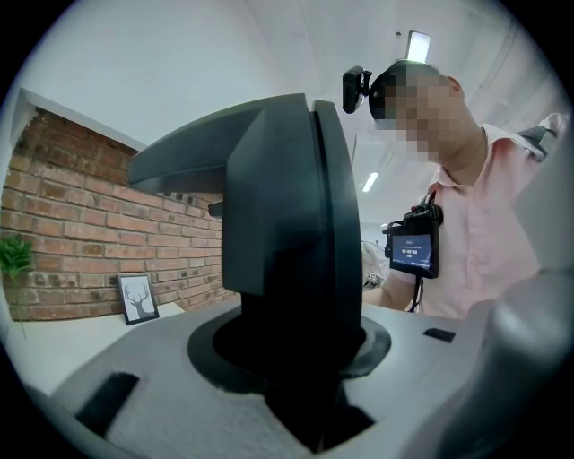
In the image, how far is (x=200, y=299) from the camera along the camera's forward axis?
2.302 feet

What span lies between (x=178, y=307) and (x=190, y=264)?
244mm

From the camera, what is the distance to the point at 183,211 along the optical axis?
61.5 cm

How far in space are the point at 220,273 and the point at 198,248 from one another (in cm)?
26.6

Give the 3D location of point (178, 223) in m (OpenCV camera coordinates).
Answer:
(-0.568, -0.016, 0.593)

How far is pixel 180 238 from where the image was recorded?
0.60 meters

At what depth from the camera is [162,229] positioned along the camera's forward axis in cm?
50.9

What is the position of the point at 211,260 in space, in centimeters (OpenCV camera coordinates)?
(-50.4, 22.3, 80.6)

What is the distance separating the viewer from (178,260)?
591 millimetres

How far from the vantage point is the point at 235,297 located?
102.5cm

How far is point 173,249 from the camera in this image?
56.4 cm

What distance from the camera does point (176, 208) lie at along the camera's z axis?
1.882 feet

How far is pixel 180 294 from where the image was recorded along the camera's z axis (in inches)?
22.84

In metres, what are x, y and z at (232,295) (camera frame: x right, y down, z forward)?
(-0.451, 0.566, 0.995)
